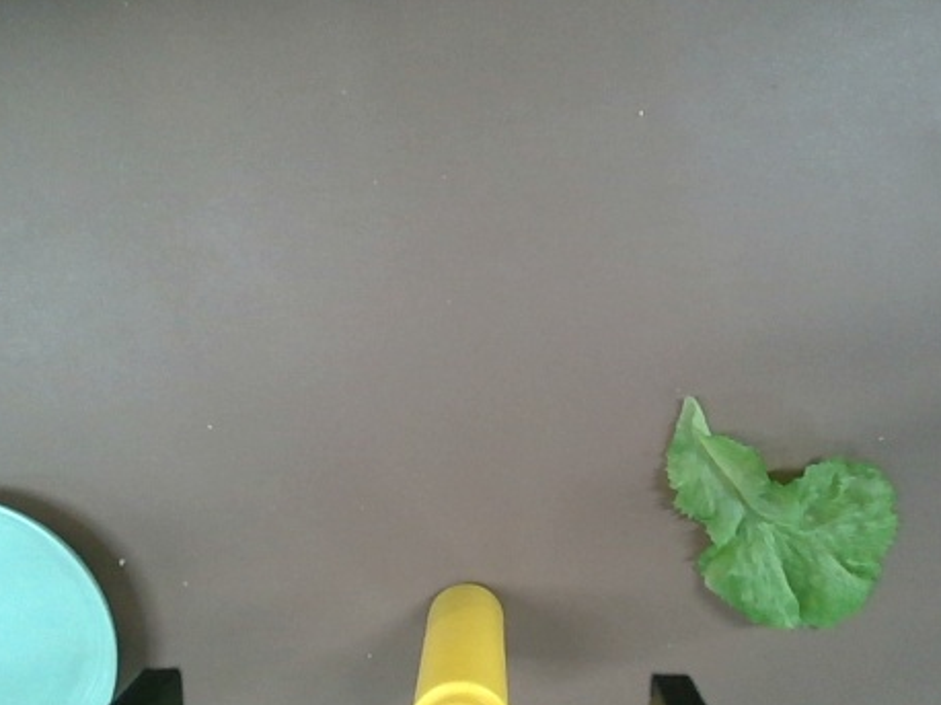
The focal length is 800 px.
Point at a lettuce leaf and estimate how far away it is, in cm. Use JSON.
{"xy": [796, 551], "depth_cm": 48.8}
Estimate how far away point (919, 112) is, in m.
0.459
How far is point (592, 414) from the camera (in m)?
0.487
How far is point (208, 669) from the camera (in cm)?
51.3
